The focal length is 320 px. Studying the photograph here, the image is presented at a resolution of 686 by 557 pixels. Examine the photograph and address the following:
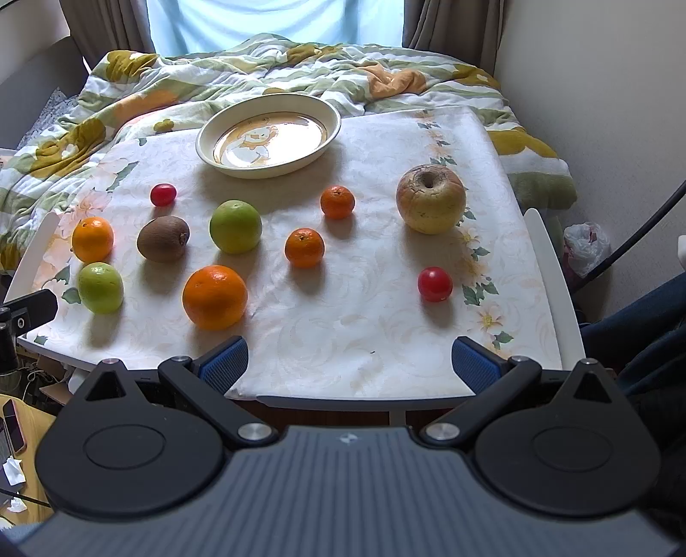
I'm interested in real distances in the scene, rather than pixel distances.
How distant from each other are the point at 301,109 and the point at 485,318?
0.384 m

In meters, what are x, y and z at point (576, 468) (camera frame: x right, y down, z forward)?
(0.041, 0.037, 0.037)

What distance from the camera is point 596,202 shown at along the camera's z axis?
2.159 ft

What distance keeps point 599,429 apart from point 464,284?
252mm

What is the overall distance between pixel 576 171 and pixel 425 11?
0.937 metres

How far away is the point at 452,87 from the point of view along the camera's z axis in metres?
0.879

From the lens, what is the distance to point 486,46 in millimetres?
1065

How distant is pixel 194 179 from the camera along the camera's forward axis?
1.217 feet

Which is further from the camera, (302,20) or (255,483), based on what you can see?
(302,20)

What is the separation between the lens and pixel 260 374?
239 mm

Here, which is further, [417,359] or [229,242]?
[229,242]

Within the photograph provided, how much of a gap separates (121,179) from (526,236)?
1.808ft

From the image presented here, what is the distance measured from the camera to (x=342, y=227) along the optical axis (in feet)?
1.073

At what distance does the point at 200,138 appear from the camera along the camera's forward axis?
373mm

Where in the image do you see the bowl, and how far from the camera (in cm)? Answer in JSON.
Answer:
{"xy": [268, 135], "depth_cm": 41.4}

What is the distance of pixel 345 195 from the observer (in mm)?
316

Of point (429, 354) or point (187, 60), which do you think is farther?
point (187, 60)

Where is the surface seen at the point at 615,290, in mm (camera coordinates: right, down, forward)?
(672, 63, 591)
